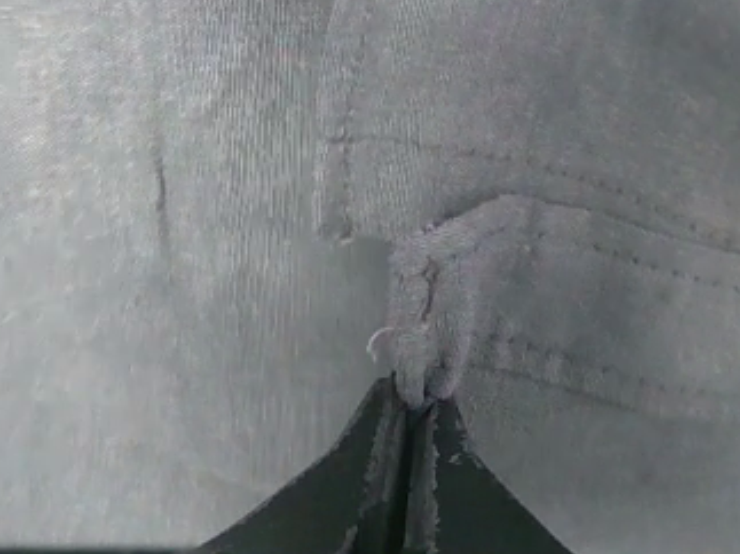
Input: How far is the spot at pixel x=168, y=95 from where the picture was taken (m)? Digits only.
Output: 0.147
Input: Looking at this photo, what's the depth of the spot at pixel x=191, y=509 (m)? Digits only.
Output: 0.175
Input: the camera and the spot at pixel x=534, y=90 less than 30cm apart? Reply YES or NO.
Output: YES
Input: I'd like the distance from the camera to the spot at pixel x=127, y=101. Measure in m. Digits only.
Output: 0.148
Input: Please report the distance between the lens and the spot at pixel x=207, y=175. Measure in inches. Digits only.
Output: 5.9
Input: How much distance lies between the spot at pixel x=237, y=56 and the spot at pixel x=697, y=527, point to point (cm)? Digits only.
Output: 12.1
